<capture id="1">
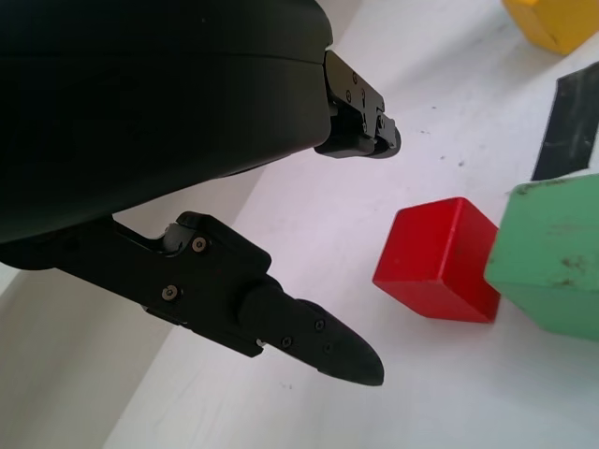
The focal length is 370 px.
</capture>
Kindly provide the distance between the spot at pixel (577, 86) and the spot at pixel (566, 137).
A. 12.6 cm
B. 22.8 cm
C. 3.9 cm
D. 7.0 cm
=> C. 3.9 cm
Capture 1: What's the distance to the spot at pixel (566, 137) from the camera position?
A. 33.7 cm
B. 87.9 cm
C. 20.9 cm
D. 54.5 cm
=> C. 20.9 cm
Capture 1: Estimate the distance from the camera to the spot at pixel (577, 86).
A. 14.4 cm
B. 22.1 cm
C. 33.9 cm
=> B. 22.1 cm
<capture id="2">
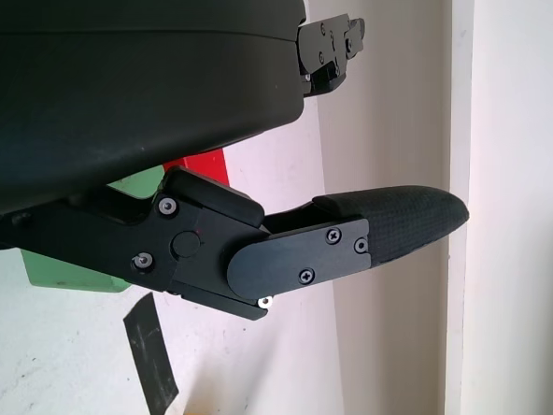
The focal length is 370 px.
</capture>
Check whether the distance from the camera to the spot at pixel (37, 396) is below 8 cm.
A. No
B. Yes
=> A. No
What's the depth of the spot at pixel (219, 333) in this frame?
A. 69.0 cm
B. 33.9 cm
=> B. 33.9 cm
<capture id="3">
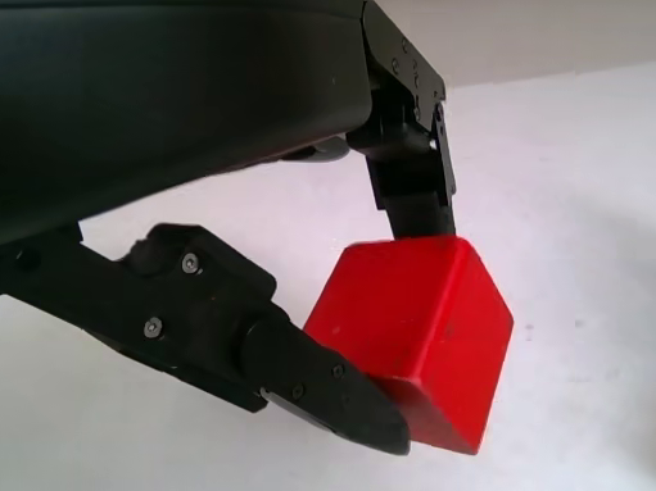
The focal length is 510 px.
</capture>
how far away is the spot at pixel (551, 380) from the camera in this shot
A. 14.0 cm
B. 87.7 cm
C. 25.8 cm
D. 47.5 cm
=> C. 25.8 cm
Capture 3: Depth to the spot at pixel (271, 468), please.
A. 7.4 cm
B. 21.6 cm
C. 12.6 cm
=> B. 21.6 cm
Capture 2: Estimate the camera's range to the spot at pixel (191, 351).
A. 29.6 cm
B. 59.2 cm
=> A. 29.6 cm
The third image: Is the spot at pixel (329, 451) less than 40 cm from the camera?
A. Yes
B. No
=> A. Yes
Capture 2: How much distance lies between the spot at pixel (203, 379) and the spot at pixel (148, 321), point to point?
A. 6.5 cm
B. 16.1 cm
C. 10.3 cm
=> C. 10.3 cm
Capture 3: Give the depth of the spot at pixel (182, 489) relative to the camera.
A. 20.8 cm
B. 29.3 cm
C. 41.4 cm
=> A. 20.8 cm
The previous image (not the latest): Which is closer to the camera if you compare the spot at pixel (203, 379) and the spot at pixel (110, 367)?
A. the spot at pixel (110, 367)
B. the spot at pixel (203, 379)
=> A. the spot at pixel (110, 367)
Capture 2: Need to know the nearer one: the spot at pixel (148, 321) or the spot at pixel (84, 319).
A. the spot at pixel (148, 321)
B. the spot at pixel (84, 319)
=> B. the spot at pixel (84, 319)
